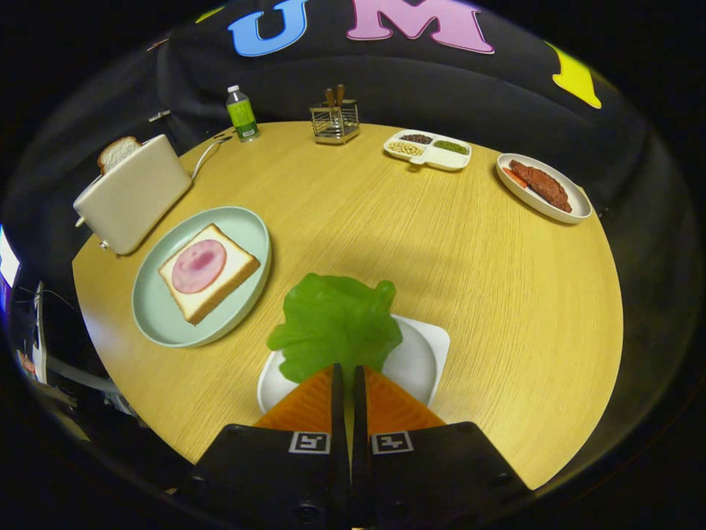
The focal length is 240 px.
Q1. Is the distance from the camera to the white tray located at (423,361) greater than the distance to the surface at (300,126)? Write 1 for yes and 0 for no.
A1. 0

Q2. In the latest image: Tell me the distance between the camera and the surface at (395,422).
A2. approx. 0.082 metres

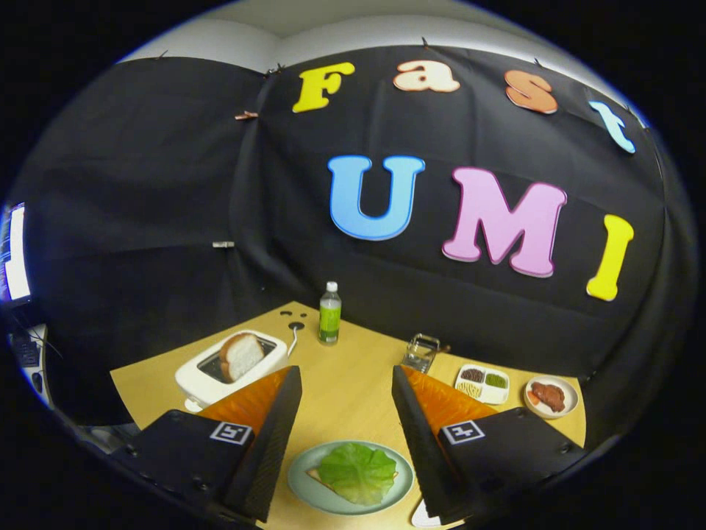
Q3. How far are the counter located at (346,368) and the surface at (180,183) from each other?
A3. approx. 0.970 metres

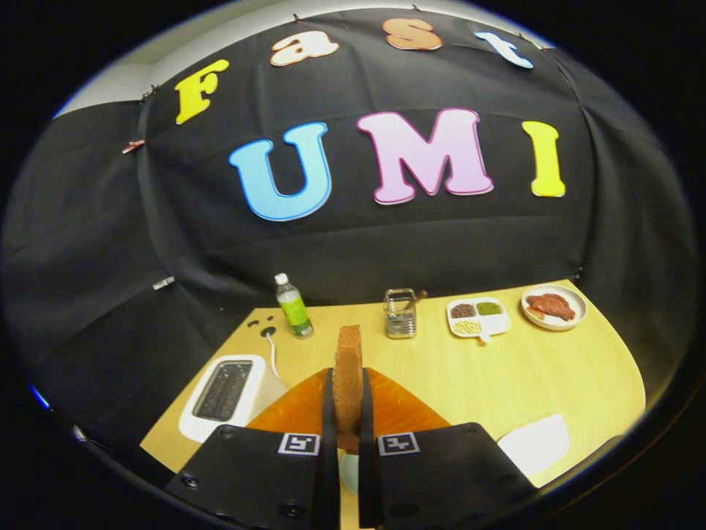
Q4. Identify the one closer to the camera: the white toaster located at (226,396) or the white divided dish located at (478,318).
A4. the white toaster

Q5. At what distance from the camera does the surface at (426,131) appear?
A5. approx. 0.533 metres

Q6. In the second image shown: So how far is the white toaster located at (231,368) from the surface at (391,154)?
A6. approx. 0.748 metres

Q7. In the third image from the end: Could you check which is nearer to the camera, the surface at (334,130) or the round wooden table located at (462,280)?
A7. the round wooden table located at (462,280)

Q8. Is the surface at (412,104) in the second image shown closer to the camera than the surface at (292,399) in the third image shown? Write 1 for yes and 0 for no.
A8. 0

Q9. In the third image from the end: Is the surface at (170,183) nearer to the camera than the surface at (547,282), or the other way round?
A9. the surface at (547,282)

